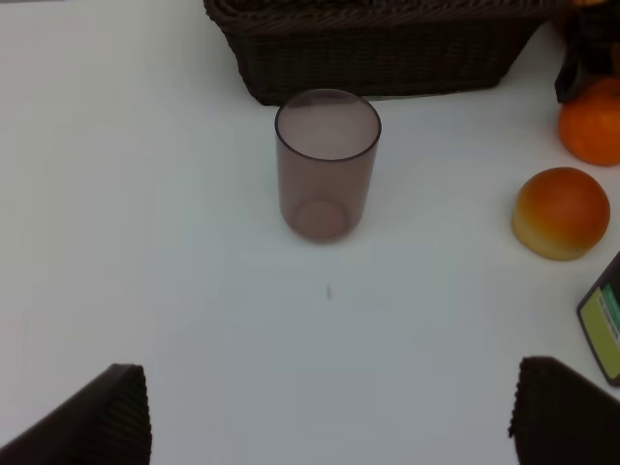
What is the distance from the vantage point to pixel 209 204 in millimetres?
453

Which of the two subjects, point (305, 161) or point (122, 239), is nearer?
point (305, 161)

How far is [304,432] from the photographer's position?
13.71 inches

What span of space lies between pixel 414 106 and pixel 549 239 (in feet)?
0.606

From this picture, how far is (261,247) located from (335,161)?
109 mm

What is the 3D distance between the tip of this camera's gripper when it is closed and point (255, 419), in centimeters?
24.4

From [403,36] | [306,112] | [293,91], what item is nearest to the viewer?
[306,112]

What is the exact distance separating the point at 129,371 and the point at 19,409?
28.3 cm

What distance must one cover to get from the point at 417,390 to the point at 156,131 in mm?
300

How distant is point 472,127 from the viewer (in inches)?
20.42

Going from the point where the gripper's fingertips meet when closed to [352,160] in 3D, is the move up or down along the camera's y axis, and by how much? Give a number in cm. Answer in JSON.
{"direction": "up", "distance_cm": 7.6}

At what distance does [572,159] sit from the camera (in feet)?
1.641

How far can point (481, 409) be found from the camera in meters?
0.363

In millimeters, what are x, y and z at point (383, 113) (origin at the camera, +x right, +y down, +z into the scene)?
(61, -110, 525)

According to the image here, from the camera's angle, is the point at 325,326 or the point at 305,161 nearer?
the point at 305,161

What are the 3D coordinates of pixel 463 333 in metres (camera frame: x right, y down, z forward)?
(0.099, 0.065, 0.394)

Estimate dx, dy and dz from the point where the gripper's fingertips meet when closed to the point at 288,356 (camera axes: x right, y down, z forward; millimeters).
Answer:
(-21, 47, 254)

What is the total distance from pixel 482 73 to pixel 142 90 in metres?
0.302

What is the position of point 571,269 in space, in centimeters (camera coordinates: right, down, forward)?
(18.6, 2.4, 43.1)

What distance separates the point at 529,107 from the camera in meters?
0.538

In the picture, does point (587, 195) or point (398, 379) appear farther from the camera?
point (587, 195)

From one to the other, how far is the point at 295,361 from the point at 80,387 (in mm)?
131

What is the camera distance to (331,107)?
0.391 metres

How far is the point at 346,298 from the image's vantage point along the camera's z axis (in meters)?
0.407

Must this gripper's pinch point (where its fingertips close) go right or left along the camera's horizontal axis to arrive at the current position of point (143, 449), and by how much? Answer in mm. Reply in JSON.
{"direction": "left", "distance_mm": 38}

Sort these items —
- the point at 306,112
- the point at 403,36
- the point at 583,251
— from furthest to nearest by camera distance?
1. the point at 403,36
2. the point at 583,251
3. the point at 306,112

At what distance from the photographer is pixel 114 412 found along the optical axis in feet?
0.344
